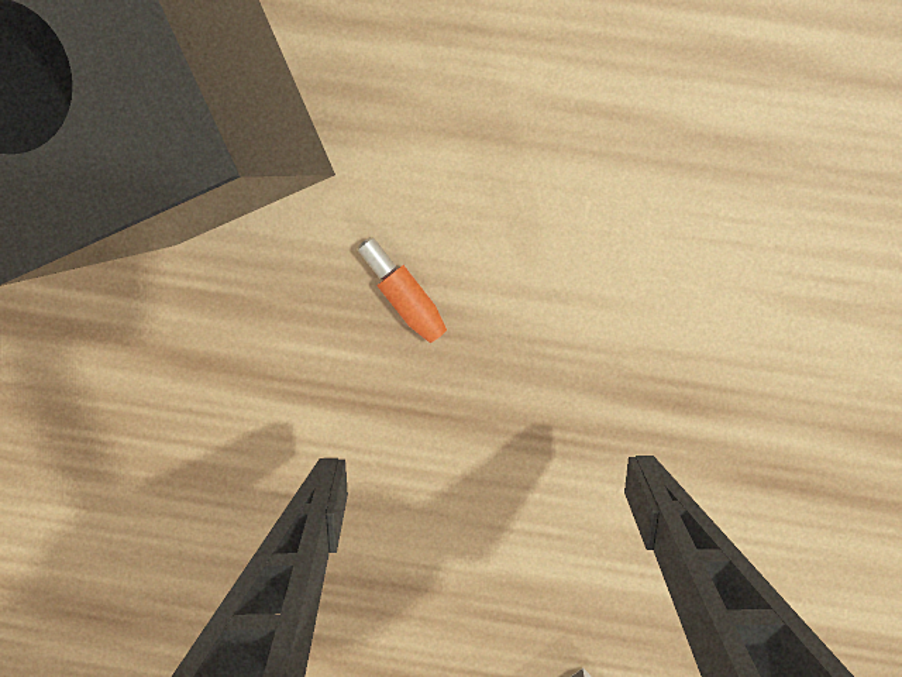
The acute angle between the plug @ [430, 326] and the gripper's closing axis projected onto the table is 52 degrees.
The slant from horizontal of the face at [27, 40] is 90 degrees.
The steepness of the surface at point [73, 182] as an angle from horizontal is 0 degrees.
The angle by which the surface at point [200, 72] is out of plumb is 0 degrees.
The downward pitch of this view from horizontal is 77 degrees.
